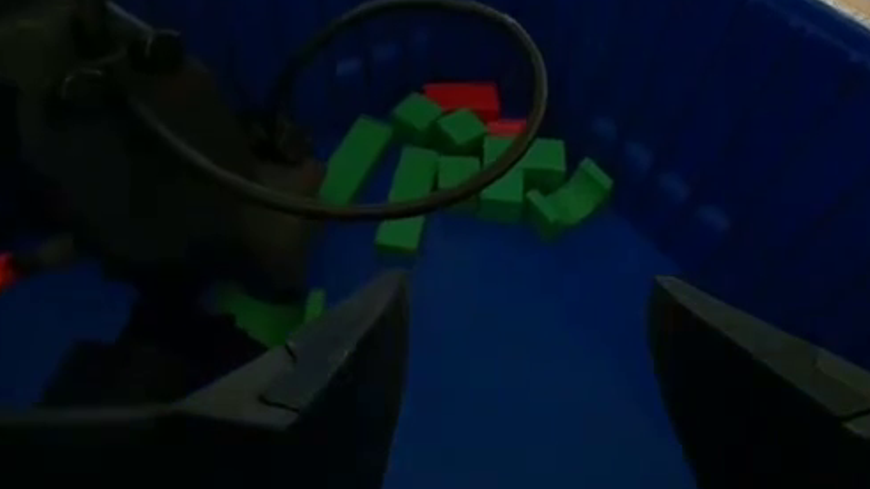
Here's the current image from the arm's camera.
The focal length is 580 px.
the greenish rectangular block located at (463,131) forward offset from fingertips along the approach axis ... 13 in
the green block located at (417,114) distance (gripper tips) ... 13 in
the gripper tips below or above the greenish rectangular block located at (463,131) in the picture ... below
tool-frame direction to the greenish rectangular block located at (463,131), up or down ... down
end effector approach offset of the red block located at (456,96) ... 15 in
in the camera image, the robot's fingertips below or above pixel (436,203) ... below
